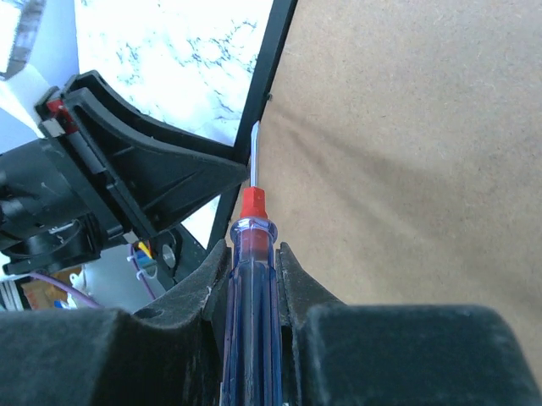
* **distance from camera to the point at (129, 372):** 3.6 centimetres.
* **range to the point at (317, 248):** 22.7 centimetres.
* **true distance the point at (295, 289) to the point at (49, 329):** 6.5 centimetres.
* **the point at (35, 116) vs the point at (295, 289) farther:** The point at (35, 116).
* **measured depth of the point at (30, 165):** 20.1 centimetres.
